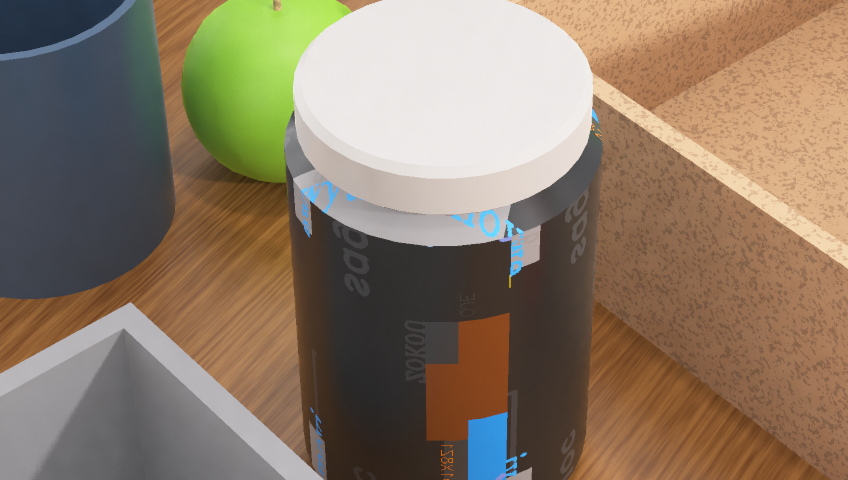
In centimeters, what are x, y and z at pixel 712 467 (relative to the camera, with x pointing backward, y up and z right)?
(-59.6, -6.3, 8.0)

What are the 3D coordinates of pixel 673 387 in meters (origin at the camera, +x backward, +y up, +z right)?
(-0.619, -0.042, 0.072)

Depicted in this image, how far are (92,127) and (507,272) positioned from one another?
158mm

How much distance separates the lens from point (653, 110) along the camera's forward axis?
2.323 ft

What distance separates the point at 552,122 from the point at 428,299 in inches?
2.04

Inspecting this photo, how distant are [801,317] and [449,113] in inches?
4.84

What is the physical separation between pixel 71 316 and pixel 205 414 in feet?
0.452

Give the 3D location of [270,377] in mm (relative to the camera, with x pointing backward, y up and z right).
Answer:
(-624, -40, -44)

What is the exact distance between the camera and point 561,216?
0.513m

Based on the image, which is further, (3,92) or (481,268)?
(3,92)

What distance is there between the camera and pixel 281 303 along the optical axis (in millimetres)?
646

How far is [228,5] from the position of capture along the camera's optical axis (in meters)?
0.667

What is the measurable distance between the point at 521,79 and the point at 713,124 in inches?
7.81

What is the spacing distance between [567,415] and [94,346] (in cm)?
12.5

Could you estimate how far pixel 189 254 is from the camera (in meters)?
0.663

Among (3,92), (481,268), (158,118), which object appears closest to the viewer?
(481,268)

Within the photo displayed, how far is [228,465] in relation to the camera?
0.521m

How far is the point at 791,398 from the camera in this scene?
23.22 inches

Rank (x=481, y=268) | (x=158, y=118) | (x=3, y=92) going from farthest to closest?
1. (x=158, y=118)
2. (x=3, y=92)
3. (x=481, y=268)

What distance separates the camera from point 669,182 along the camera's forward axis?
58.9 centimetres

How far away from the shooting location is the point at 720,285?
59.2 cm

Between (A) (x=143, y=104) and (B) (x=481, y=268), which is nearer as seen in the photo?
(B) (x=481, y=268)
